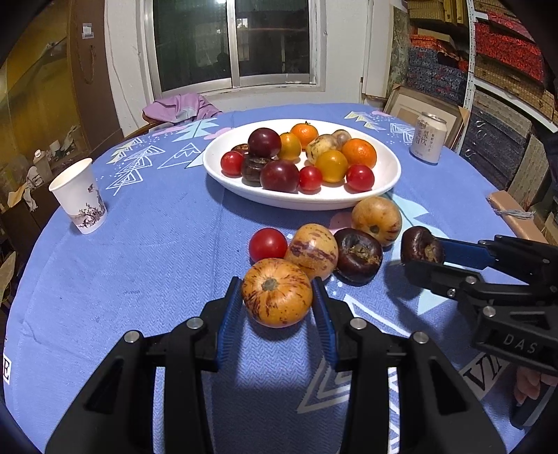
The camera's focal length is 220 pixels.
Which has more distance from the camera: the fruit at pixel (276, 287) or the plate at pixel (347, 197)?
the plate

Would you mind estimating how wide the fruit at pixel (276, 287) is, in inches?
around 1.4 in

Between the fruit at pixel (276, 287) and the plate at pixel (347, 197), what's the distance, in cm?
around 10.5 cm

